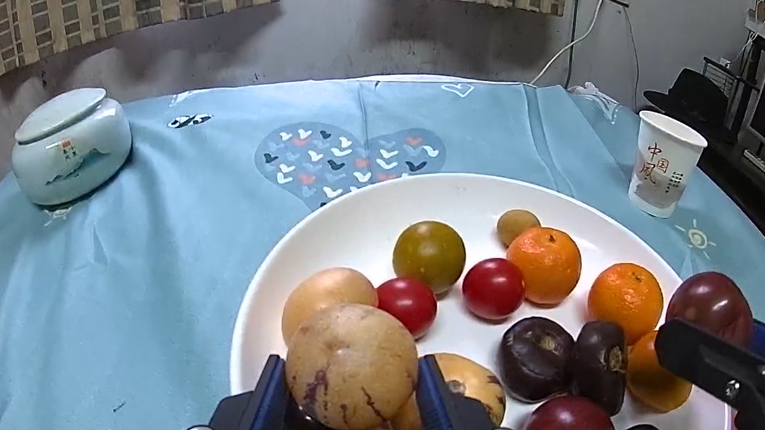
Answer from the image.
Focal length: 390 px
Edge to edge, the tan fruit located at (350, 361) spans 4 cm.
The camera sees the paper cup at a depth of 23 cm.
Relative to the camera, the tan fruit located at (350, 361) sits at a depth of 11 cm.
